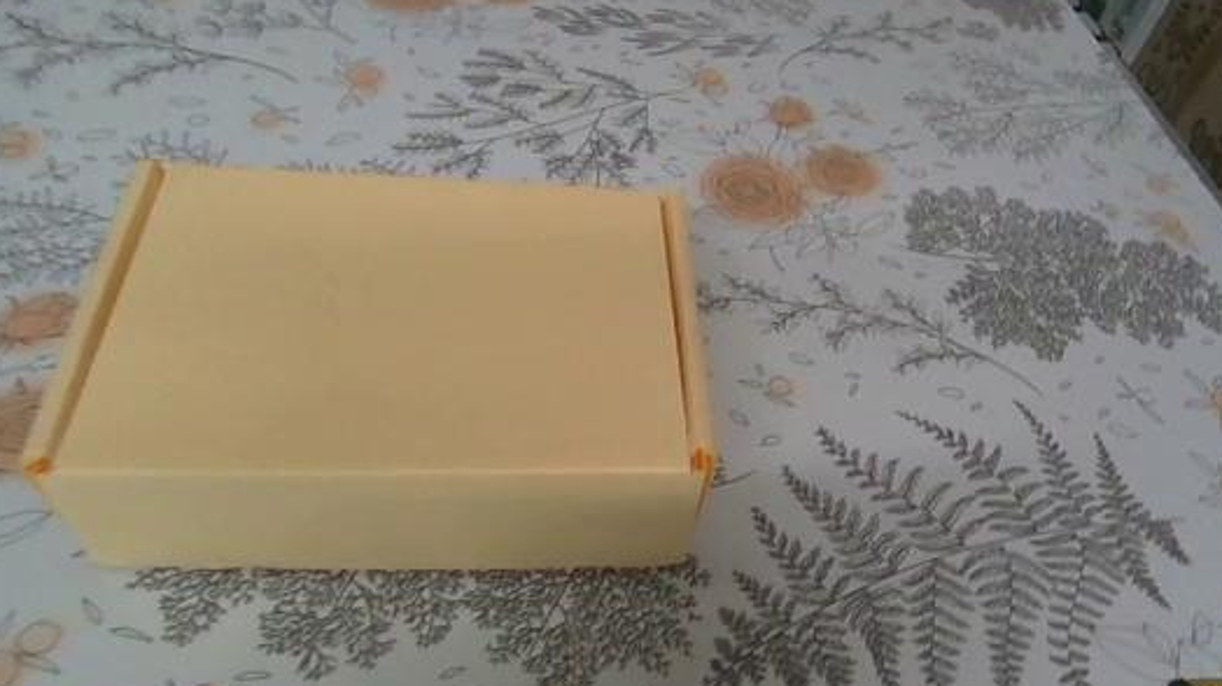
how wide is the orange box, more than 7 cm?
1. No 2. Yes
2
